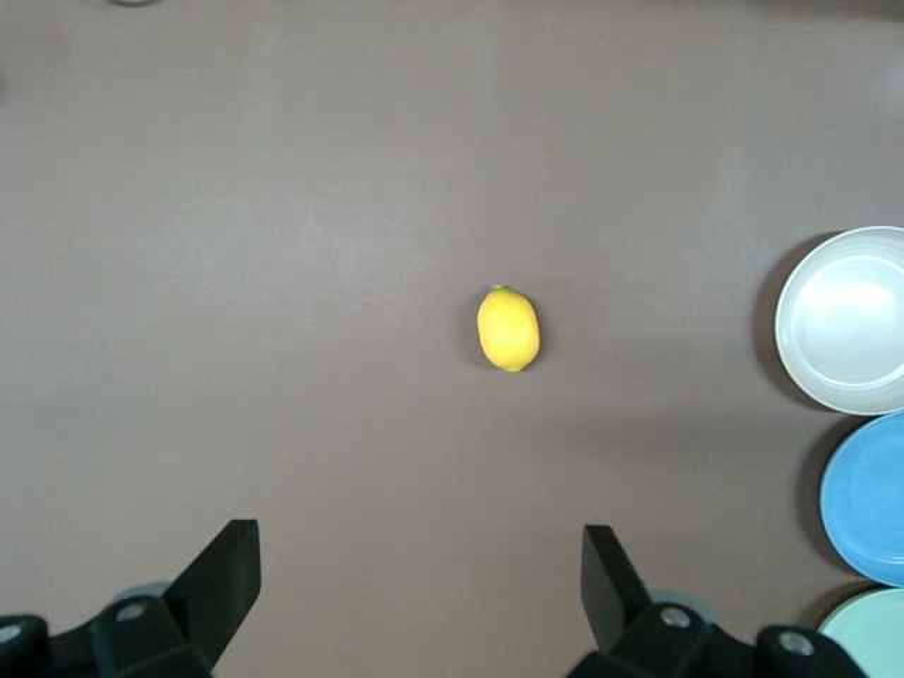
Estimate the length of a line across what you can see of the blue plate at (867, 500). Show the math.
True size: about 16.3 cm
Edges: (861, 427), (861, 574)
Apparent size = 574 - 427 = 147 px
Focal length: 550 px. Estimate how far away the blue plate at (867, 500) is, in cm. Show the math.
Distance = focal length * true size / apparent size = 550 * 16.3 / 147 = 61.0 cm
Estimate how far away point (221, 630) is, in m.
0.13
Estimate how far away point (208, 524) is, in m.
0.66
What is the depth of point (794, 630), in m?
0.10
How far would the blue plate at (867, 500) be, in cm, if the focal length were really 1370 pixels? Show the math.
Distance = focal length * true size / apparent size = 1370 * 16.3 / 147 = 151.9 cm
